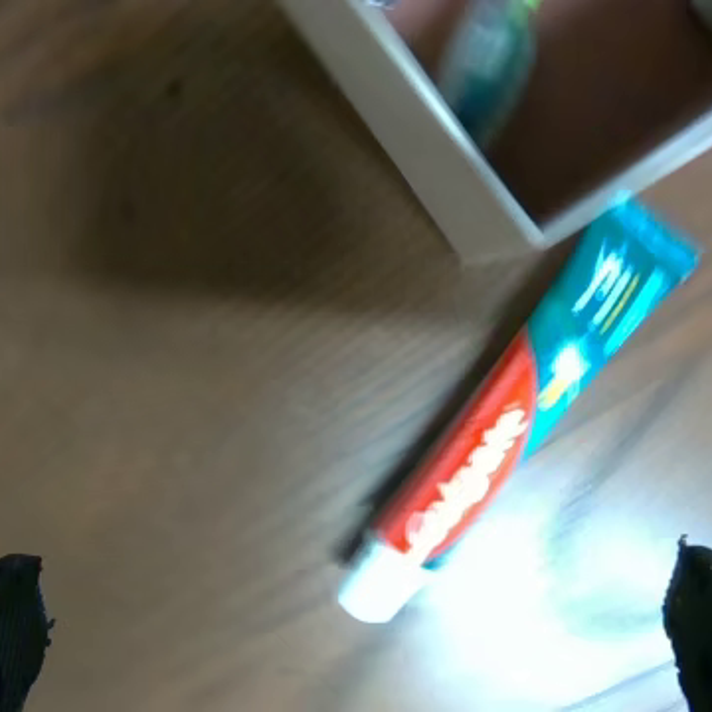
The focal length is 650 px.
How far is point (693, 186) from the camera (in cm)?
19.0
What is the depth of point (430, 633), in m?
0.210
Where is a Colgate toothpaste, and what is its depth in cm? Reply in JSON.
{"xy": [635, 258], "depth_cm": 18.3}
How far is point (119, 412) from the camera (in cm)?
20.7
